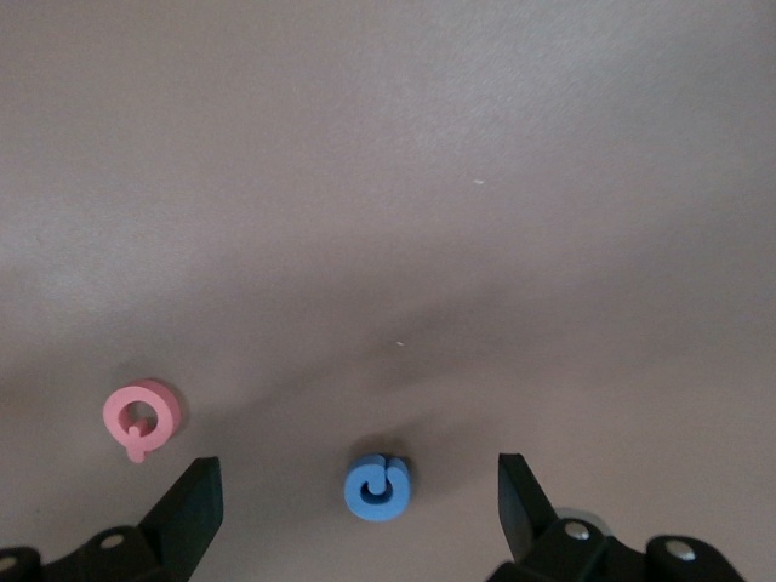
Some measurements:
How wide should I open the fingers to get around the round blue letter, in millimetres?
31 millimetres
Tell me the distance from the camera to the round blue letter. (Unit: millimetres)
218 millimetres
